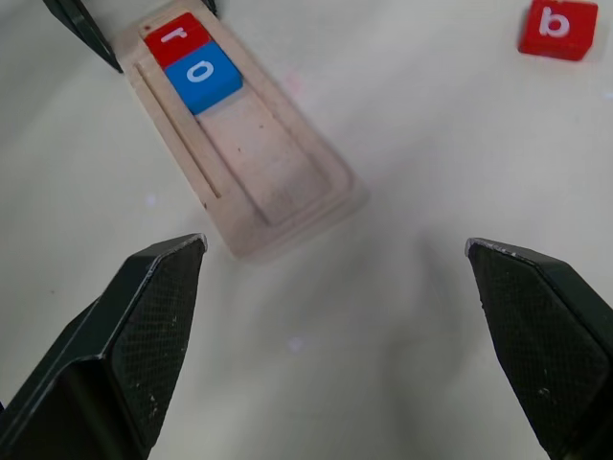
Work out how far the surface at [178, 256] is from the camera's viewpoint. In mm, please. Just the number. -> 84
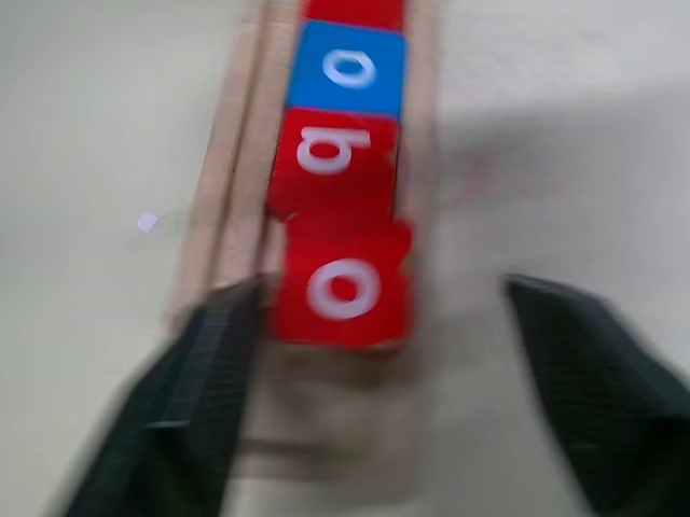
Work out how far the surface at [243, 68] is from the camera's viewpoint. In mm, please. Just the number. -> 126
